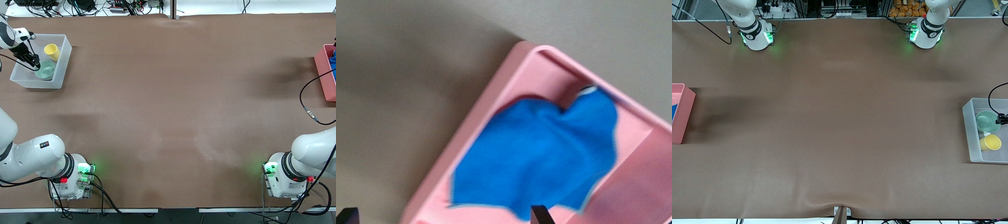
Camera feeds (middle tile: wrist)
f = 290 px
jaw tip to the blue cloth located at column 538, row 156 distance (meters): 0.243
